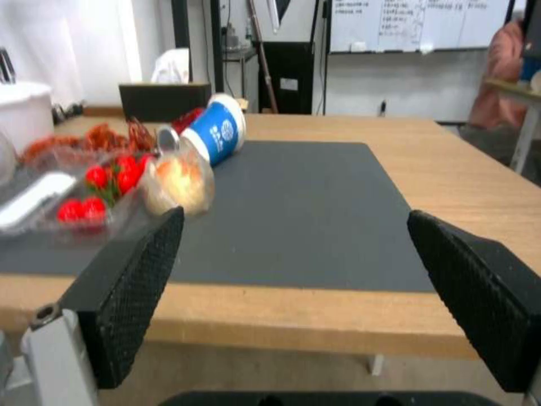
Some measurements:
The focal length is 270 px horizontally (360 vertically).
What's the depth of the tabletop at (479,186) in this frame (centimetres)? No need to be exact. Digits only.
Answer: 39
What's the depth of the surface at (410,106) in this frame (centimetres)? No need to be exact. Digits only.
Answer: 277
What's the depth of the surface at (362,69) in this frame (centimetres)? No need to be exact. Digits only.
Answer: 267
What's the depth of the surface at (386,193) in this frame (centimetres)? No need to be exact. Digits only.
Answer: 39
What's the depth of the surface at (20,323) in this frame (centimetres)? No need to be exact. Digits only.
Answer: 23
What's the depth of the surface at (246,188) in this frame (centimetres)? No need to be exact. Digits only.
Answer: 41
